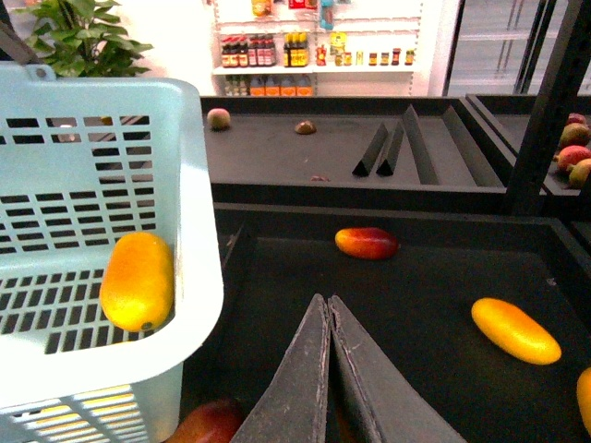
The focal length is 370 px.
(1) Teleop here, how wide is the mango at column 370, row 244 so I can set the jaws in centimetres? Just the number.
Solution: 6.4
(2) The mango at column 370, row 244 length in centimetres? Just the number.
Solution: 12.2
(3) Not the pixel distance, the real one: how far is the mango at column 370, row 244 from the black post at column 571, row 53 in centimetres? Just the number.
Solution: 44.7
